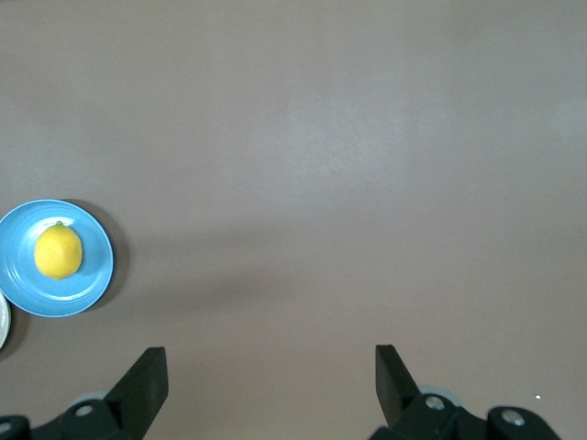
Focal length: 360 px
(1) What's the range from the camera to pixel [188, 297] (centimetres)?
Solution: 62.5
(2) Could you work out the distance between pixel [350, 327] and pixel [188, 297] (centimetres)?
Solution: 29.5
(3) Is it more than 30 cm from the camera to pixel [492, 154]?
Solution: yes
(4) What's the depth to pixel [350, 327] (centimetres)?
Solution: 64.0
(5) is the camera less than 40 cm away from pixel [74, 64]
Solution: no
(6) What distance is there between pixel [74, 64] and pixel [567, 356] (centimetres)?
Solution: 101.4
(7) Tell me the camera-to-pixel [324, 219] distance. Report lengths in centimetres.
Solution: 61.7
